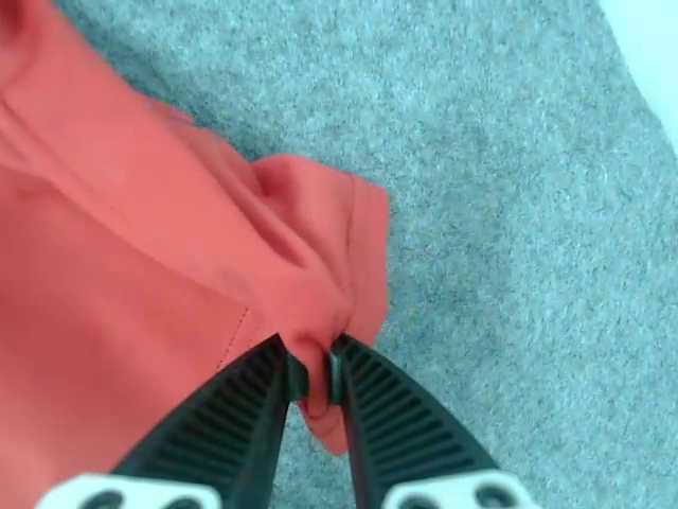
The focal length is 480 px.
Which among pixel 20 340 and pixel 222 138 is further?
pixel 222 138

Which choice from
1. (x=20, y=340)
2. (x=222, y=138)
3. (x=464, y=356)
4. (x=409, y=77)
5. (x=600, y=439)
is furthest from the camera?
(x=600, y=439)

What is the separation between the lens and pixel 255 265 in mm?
146

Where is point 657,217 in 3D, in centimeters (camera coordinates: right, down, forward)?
(17.0, -2.1, 26.6)

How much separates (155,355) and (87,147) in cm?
6.9

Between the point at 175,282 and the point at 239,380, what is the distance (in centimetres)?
6.5

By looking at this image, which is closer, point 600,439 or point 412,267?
point 412,267

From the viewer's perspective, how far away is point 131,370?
6.19 inches

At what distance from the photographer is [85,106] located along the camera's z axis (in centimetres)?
13.6

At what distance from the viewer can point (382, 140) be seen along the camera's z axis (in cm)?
19.5

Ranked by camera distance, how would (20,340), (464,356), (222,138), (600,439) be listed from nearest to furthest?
(20,340) < (222,138) < (464,356) < (600,439)

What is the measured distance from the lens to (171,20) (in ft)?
0.525

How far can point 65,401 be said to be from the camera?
0.150 meters

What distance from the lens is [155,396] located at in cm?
15.9

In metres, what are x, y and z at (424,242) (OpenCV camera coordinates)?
(0.033, -0.006, 0.209)

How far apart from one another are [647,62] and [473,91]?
0.107 m

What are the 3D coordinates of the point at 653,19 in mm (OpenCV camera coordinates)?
(148, -115, 233)

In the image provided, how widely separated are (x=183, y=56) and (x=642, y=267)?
0.252 meters

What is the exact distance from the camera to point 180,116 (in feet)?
0.535

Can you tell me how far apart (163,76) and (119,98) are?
28 millimetres

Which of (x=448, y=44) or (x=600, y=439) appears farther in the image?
(x=600, y=439)

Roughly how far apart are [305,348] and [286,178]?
2.46 inches

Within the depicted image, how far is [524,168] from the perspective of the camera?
22.6 centimetres
